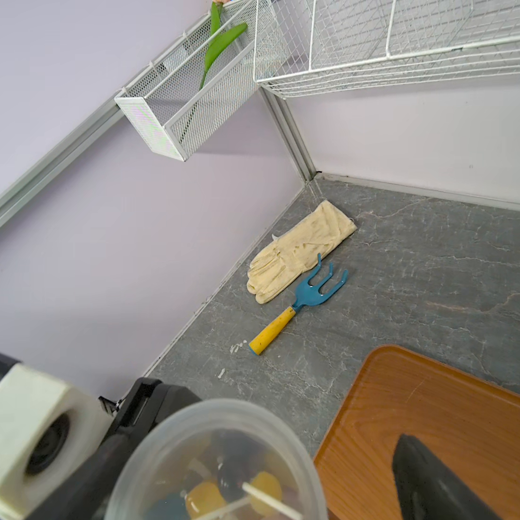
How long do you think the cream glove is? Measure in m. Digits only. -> 0.243
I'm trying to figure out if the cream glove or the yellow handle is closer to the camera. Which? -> yellow handle
